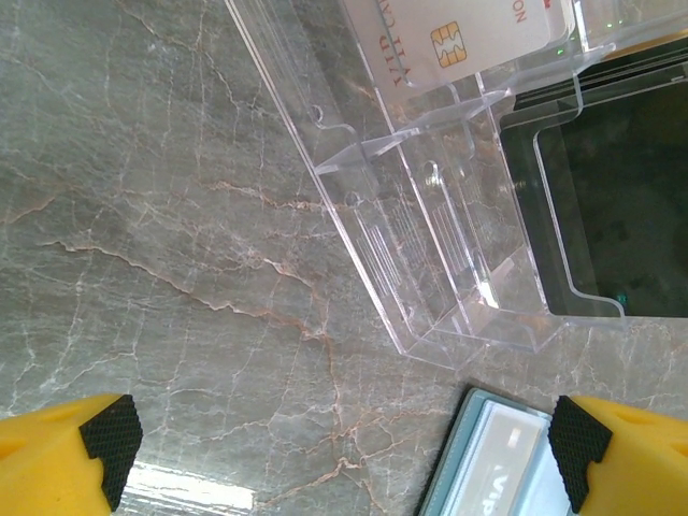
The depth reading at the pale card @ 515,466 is 9.8 inches.
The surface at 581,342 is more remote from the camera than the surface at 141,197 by 6.0 inches.
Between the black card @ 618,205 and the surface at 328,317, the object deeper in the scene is the surface at 328,317.
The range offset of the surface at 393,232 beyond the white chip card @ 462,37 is 2.6 inches.
